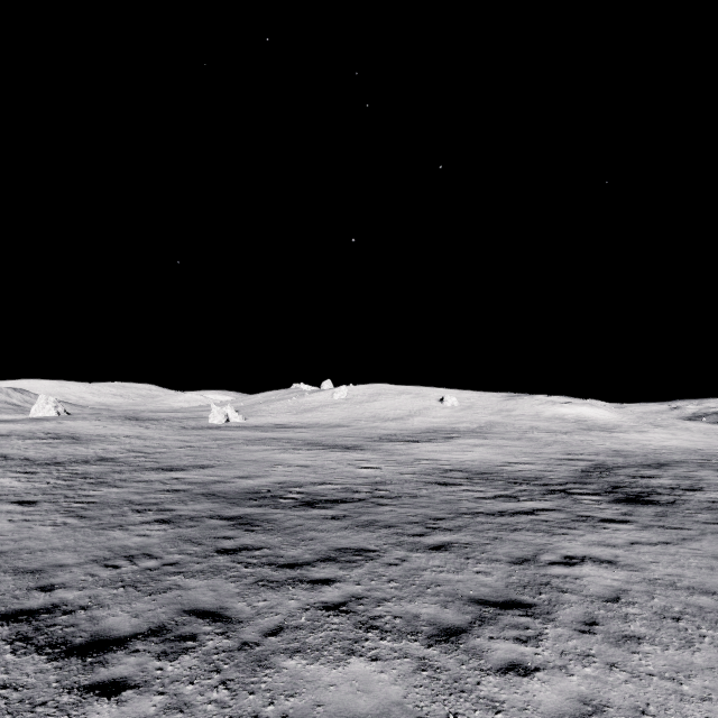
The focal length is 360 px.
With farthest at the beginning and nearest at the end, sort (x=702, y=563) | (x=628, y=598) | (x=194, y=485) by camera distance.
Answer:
(x=194, y=485), (x=702, y=563), (x=628, y=598)

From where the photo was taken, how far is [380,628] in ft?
20.9

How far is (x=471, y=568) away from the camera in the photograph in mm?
8883

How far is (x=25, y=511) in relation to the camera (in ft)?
42.5

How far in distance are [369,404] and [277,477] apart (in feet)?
180

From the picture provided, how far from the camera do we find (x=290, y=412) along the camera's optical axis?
2795 inches

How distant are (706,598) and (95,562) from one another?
45.6ft

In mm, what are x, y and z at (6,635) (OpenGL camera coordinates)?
(-5908, -4631, -6012)

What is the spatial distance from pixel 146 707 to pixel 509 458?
28849 millimetres

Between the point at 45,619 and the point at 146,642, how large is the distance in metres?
2.23

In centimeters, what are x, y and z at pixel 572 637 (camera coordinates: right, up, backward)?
(369, -482, -620)

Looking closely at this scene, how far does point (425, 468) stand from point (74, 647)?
67.0 feet

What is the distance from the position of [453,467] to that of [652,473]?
12.6 metres

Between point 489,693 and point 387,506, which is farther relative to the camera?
point 387,506

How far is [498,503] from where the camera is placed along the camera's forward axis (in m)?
15.2

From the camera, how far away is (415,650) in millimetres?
5816

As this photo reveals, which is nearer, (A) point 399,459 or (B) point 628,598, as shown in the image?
(B) point 628,598

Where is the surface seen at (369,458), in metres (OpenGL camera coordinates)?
(0.82, -7.64, -27.64)

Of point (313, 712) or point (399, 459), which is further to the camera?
point (399, 459)

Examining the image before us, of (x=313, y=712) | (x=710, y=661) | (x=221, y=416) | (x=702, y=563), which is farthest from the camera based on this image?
(x=221, y=416)

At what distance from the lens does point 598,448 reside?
3709 centimetres

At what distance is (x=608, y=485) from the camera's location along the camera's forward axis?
1942 centimetres

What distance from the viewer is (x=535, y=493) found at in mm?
17234
